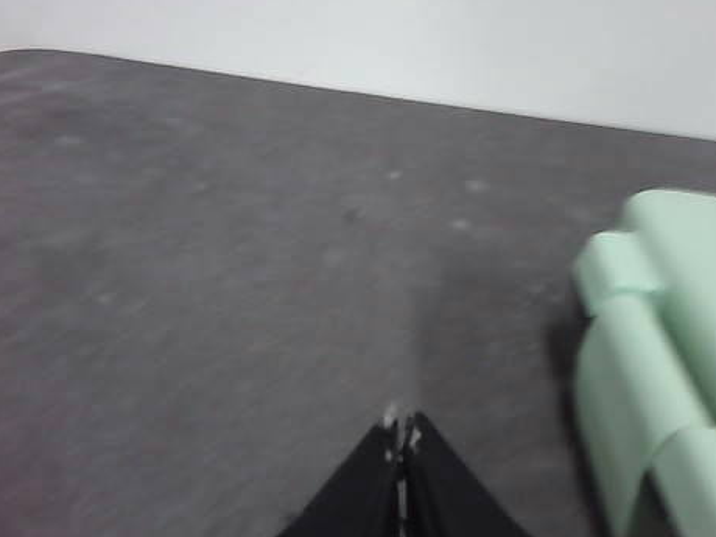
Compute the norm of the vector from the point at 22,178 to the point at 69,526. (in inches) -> 11.0 inches
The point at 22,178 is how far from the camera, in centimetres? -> 45.9 centimetres
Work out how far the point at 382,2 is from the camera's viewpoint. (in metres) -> 0.647 metres
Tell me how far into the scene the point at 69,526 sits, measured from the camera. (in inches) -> 9.8 inches
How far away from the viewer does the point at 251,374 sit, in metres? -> 0.322 metres
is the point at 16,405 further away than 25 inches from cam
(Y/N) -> N
